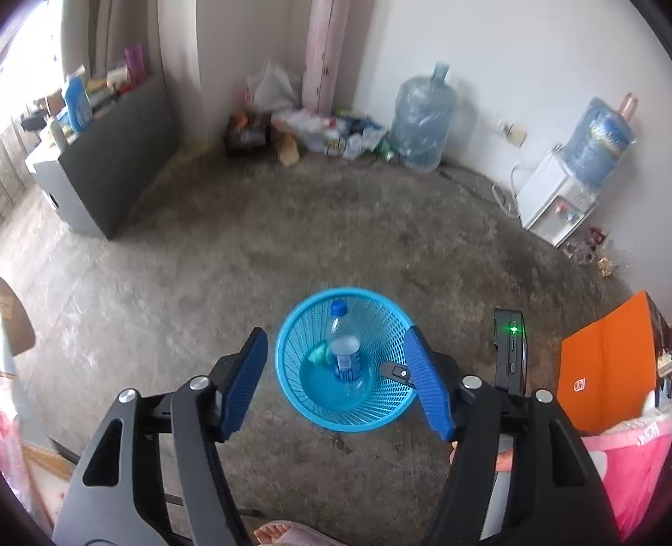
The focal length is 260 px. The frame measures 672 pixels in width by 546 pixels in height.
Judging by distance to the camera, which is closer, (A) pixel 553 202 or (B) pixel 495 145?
(A) pixel 553 202

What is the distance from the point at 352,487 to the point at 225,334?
486 mm

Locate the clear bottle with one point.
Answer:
(345, 358)

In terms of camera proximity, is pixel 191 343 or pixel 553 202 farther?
pixel 553 202

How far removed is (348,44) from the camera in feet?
2.939

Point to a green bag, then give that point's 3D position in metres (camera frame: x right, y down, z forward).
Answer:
[319, 354], at (-0.036, 0.178, 0.558)

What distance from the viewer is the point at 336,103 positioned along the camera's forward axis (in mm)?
1190

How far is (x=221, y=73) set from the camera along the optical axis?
0.778 metres

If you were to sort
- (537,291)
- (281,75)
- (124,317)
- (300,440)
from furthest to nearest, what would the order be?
1. (281,75)
2. (537,291)
3. (124,317)
4. (300,440)

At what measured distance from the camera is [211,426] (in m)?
0.063

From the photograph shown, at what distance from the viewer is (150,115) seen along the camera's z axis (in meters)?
0.688

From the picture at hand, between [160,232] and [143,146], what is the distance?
1.245 feet

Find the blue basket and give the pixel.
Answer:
(288, 358)

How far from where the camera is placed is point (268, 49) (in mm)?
885

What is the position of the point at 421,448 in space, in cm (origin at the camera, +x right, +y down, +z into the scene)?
(20.8, 43.2, 51.9)

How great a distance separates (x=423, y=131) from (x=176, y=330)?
1.114 metres

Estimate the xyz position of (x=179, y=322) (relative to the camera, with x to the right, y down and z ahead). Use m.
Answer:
(-0.414, 0.134, 0.605)

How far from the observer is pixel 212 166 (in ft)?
3.029

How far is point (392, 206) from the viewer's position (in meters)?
0.911

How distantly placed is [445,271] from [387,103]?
2.905 feet
